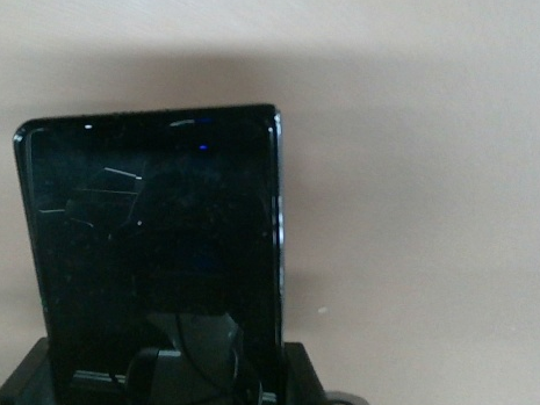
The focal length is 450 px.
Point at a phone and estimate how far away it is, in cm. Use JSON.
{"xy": [153, 207], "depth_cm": 11.7}
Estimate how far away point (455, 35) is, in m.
0.157
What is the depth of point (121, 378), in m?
0.129
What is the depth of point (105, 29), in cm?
15.7
